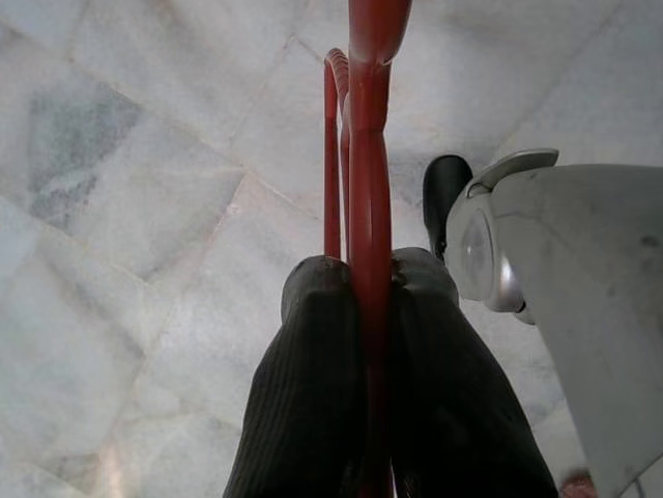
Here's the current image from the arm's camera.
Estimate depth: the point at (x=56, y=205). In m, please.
Measured from the camera, the point at (x=56, y=205) is 0.654 m away.

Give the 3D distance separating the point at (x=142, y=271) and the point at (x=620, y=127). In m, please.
The distance from the point at (x=142, y=271) to the point at (x=620, y=127) is 0.716 m.

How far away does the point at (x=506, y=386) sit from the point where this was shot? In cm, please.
The depth of the point at (x=506, y=386) is 6.2 cm.

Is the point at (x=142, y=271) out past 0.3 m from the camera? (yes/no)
yes

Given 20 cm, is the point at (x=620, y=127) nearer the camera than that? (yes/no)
no

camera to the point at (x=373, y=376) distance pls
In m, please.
The depth of the point at (x=373, y=376) is 0.075 m.

